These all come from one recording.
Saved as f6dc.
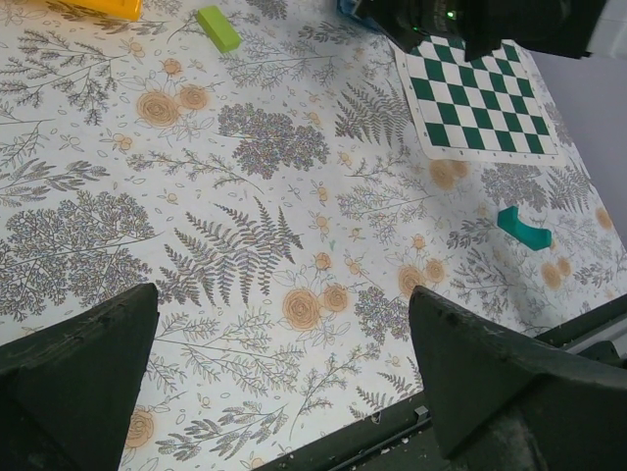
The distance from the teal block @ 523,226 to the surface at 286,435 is seventeen inches.
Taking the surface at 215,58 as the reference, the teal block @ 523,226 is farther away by six inches.
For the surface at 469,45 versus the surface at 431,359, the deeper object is the surface at 469,45.
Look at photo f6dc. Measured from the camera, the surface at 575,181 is twenty-nine inches away.
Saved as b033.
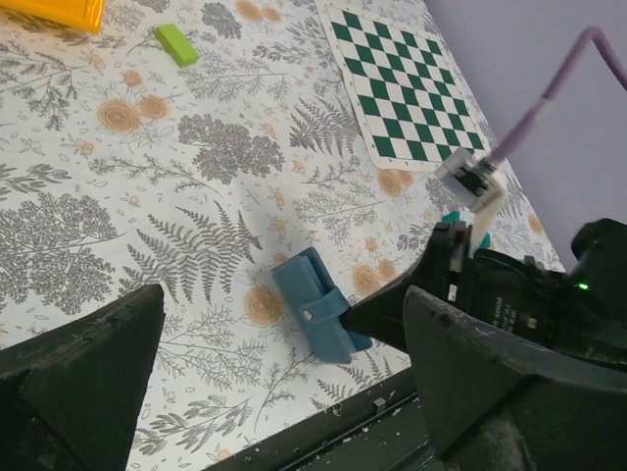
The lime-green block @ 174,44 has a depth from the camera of nineteen inches.
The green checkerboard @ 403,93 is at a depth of twenty-nine inches.
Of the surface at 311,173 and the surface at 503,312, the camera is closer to the surface at 503,312.
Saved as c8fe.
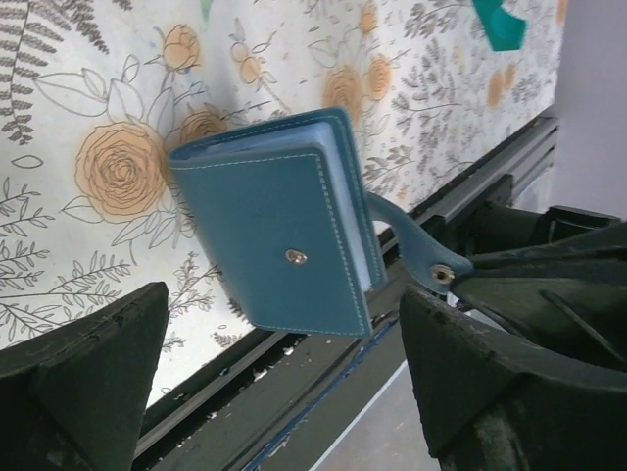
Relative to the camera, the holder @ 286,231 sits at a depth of seven inches.
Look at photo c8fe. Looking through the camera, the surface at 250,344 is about ten inches away.
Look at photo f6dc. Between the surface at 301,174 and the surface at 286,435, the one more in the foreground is the surface at 286,435.
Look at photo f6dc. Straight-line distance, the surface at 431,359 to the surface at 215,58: seventeen inches.
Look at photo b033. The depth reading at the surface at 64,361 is three inches.
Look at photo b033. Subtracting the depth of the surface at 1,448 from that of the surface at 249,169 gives sixteen inches.
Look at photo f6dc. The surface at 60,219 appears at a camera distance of thirteen inches.
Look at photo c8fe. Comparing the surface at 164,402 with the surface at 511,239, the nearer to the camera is the surface at 164,402.
